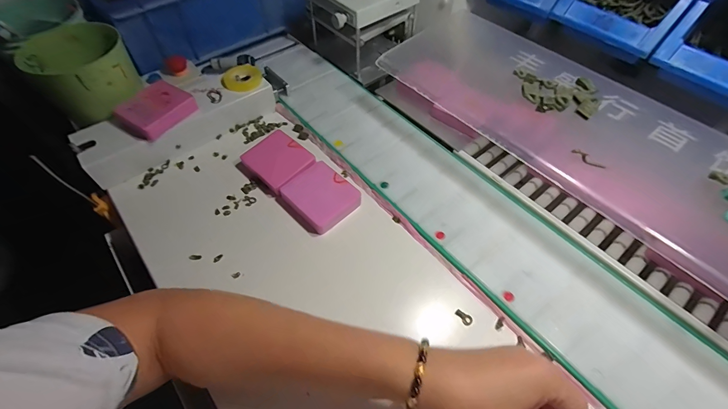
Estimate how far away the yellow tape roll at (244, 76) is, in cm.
52.4
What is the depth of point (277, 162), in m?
0.458
